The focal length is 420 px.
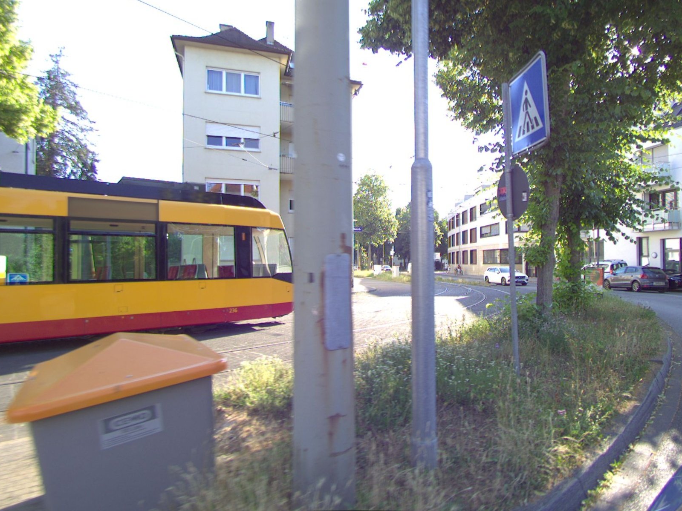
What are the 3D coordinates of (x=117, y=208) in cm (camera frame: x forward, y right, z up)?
(899, -463, 93)

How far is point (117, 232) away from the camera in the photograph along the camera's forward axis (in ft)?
29.6

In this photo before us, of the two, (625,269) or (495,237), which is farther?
(495,237)

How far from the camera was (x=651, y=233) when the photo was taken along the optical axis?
95.4ft

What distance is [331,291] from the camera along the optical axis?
24834 mm

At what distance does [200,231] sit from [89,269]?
398 centimetres

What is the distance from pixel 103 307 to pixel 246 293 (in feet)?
9.98

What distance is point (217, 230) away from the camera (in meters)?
12.4

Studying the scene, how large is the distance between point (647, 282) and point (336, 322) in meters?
19.3

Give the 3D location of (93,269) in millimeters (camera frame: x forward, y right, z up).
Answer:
(8662, -4926, -273)

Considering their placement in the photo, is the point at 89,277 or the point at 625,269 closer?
the point at 89,277

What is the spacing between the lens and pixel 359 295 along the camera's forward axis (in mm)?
21495

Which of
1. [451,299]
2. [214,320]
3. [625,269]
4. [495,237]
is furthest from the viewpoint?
[495,237]

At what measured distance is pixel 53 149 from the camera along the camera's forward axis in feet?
133

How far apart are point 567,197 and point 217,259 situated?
9841 mm

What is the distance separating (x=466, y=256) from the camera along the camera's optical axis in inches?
2532

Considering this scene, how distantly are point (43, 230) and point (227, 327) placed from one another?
14.8 ft

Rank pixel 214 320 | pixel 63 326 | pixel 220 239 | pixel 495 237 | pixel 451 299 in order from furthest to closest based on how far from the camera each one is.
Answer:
pixel 495 237 > pixel 451 299 > pixel 220 239 > pixel 214 320 > pixel 63 326

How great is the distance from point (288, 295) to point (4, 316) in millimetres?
5868

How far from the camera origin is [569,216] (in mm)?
10679

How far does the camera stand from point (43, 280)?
26.9 ft

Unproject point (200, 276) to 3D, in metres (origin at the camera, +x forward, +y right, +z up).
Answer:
(12.29, -4.01, -0.58)

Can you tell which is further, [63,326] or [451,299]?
[451,299]
